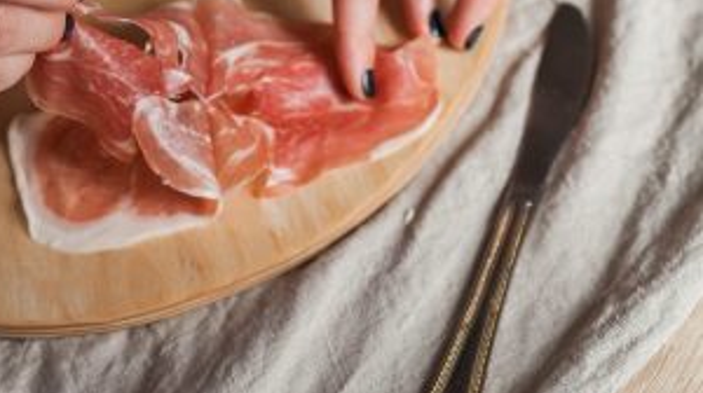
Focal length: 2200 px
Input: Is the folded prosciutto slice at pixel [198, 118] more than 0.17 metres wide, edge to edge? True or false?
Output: False.
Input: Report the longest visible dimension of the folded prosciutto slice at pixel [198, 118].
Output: End to end, the folded prosciutto slice at pixel [198, 118] spans about 0.180 metres.
